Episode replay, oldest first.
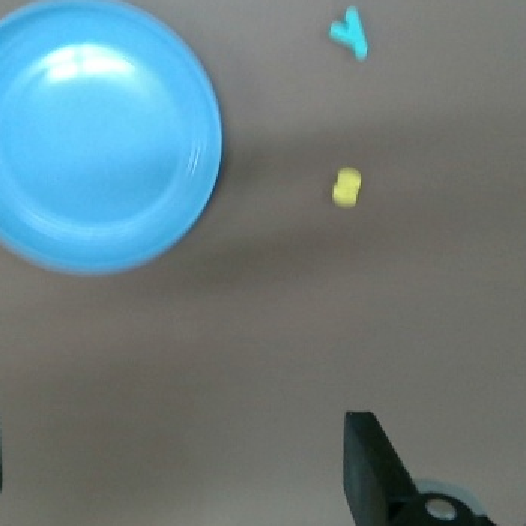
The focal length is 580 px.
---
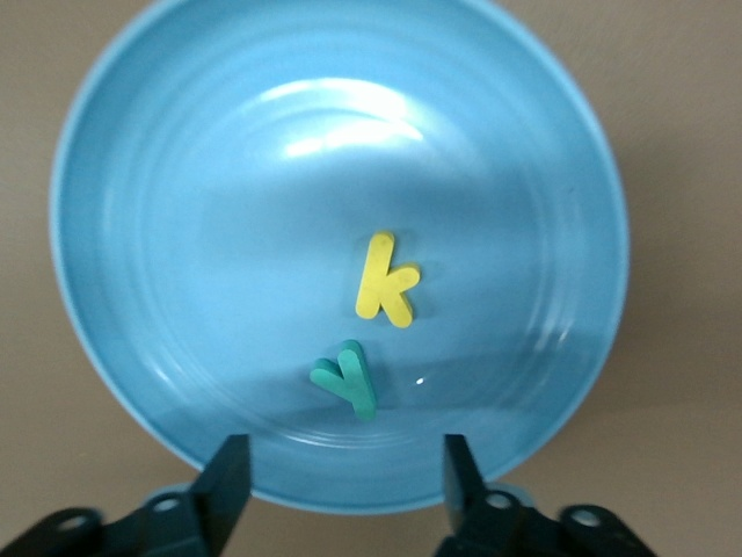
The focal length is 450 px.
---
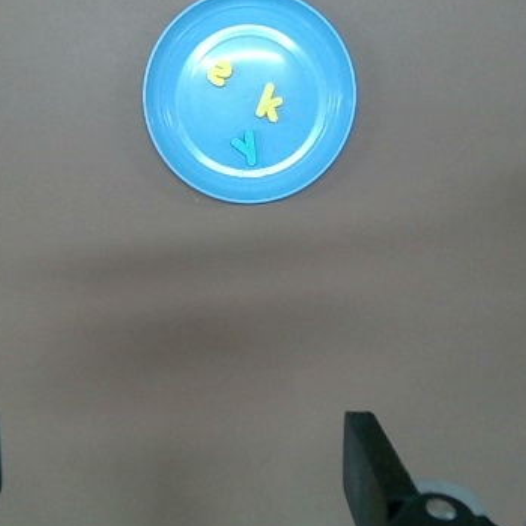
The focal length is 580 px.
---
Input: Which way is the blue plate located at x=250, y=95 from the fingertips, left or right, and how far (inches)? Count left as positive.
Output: -2
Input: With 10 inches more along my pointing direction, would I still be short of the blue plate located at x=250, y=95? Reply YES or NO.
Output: YES.
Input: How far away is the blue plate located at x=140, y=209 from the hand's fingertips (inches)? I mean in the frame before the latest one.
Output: 5
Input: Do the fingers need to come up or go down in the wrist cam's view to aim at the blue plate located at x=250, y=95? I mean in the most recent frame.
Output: up
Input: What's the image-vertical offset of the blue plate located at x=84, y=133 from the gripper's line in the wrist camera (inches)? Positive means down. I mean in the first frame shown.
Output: -4
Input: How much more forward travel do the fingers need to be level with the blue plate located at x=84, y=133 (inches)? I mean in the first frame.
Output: 11
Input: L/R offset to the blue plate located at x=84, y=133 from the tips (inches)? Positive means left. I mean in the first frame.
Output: +3
